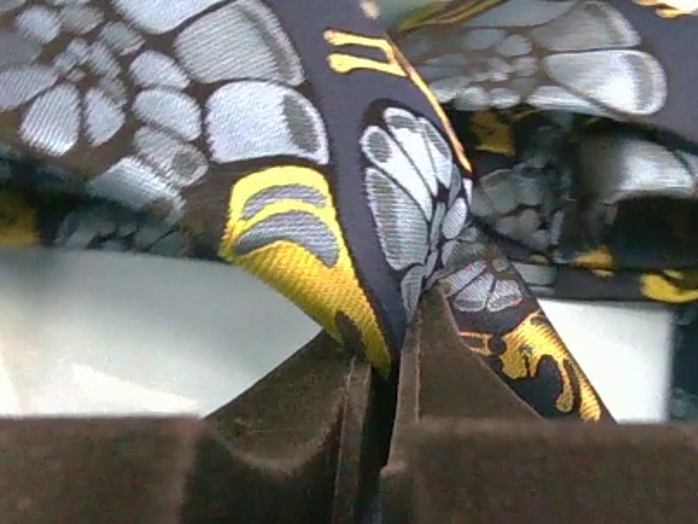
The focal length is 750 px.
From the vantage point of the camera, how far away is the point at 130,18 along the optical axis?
107 mm

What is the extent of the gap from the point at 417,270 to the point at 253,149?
33 millimetres

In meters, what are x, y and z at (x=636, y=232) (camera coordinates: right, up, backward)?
(0.072, 0.007, -0.182)

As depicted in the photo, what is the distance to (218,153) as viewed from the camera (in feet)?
0.348

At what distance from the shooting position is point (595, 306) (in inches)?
7.29

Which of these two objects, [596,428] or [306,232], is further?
[306,232]

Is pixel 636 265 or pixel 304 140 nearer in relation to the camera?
pixel 304 140

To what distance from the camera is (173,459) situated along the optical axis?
35 mm

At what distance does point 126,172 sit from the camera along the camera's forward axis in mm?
100

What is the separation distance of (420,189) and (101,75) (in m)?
0.052

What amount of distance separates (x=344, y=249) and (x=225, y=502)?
71 millimetres

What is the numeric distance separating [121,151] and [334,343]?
1.51 inches

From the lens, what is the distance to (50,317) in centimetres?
15.7

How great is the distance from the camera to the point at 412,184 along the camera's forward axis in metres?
0.123

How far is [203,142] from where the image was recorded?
0.347 ft

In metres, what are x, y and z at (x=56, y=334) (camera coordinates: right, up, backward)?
(-0.057, -0.014, -0.157)

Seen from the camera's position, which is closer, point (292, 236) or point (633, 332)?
point (292, 236)

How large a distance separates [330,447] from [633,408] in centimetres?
13.5

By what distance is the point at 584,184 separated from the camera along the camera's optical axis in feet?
0.559

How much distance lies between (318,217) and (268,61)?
0.025 metres

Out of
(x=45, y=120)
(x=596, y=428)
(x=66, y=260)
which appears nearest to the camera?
(x=596, y=428)

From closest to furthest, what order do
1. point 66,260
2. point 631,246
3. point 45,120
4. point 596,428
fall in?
point 596,428 < point 45,120 < point 66,260 < point 631,246

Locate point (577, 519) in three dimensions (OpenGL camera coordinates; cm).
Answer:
(0.9, -1.1, -3.1)
